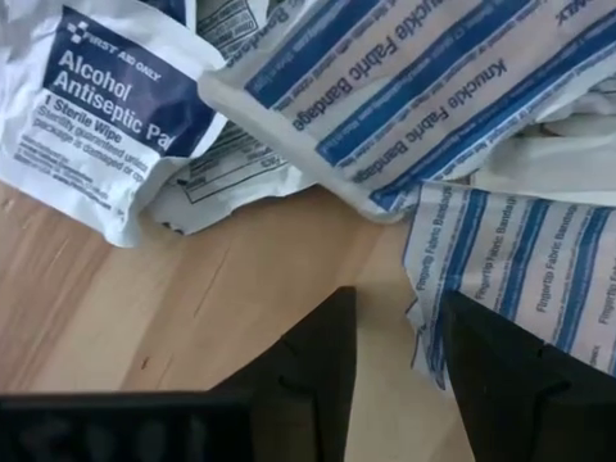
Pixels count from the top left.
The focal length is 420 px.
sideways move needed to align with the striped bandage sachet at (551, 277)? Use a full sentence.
In the left-right direction, the striped bandage sachet at (551, 277) is displaced from the claw by 4.1cm to the right.

